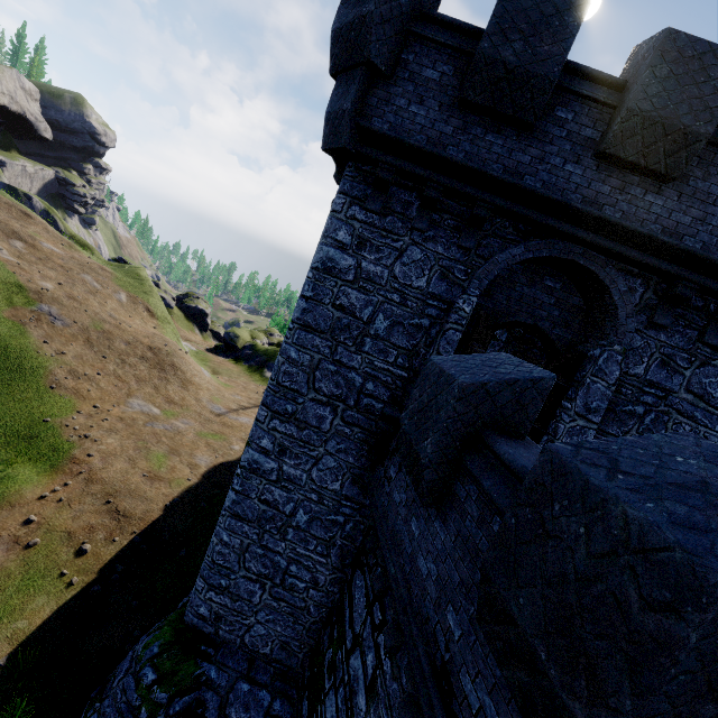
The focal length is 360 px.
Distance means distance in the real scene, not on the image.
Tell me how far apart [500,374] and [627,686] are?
331 centimetres

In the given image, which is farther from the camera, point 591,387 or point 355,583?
point 355,583

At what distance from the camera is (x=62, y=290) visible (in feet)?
89.1

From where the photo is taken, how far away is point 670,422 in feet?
23.9

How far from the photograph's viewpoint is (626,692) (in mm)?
1841

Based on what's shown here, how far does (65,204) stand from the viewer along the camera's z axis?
75125 millimetres

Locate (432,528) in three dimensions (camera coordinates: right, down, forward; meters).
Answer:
(1.01, 2.34, 4.94)

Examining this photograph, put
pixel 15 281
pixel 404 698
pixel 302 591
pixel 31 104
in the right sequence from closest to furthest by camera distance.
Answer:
1. pixel 404 698
2. pixel 302 591
3. pixel 15 281
4. pixel 31 104

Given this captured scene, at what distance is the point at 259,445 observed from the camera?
8.38 meters

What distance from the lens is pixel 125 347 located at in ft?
84.8

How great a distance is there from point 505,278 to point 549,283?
3.21 feet

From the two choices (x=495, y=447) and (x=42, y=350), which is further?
(x=42, y=350)

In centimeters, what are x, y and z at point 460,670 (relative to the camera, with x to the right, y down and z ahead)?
(102, 314, 362)

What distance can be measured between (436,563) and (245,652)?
311 inches

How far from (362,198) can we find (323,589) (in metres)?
9.06

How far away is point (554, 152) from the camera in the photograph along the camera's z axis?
6379 millimetres

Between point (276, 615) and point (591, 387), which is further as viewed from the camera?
point (276, 615)

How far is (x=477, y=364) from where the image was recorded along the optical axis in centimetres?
528

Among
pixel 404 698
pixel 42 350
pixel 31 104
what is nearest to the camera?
pixel 404 698

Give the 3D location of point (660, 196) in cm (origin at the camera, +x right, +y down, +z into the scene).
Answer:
(529, -285, 630)

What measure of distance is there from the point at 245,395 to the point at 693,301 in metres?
30.1

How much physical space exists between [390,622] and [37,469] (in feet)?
55.3

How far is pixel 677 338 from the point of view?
7043mm
